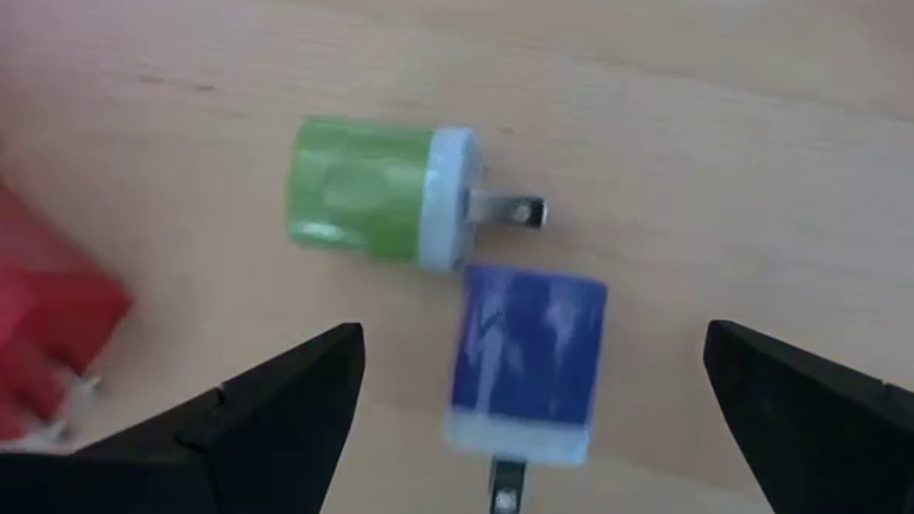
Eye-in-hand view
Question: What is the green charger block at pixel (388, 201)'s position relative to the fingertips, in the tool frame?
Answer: Left: 31 mm, then up: 33 mm, then back: 4 mm

